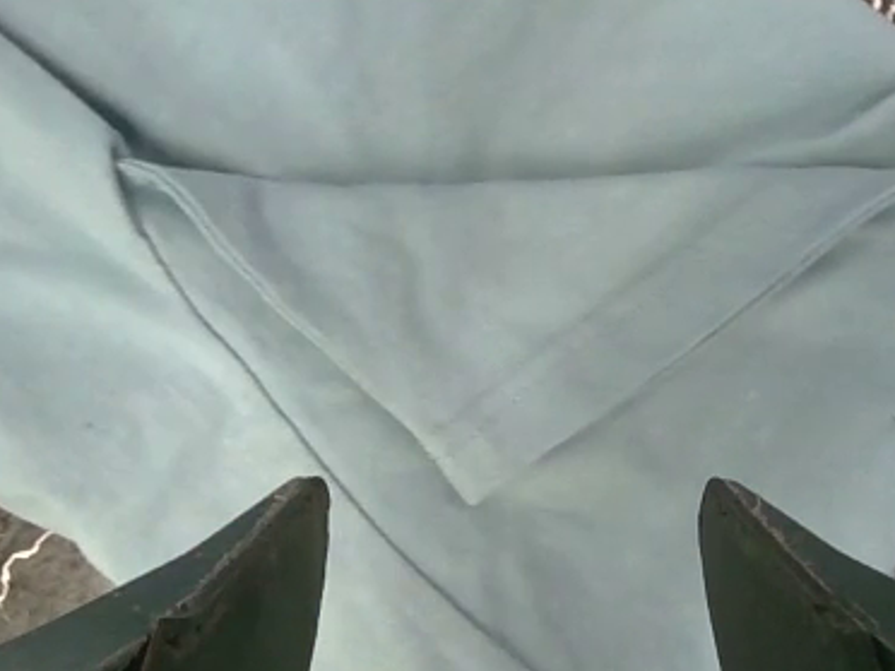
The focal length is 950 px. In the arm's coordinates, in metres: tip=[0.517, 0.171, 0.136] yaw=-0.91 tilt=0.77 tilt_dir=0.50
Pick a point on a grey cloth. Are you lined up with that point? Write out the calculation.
Grey cloth: pixel (215, 145)
Where the gripper would land if lowered vertically: (457, 413)
Gap right in the picture ≈ -0.059 m
Gap up in the picture ≈ 0.069 m
Picture right, in the arm's axes = (cos(yaw), sin(yaw)) = (cos(-0.91), sin(-0.91)) = (0.614, -0.790)
Picture up, in the arm's axes = (-sin(yaw), cos(yaw)) = (0.790, 0.614)
Move = gap right × picture right + gap up × picture up = -0.059 × (0.614, -0.790) + 0.069 × (0.790, 0.614) = (0.018, 0.089) m
Goal = tip + move = (0.517, 0.171) + (0.018, 0.089) = (0.535, 0.260) m
Distance to move = √(0.018² + 0.089²) = 0.091 m
Lined up (within 0.02 m)? 0.091 ≥ 0.02, so no
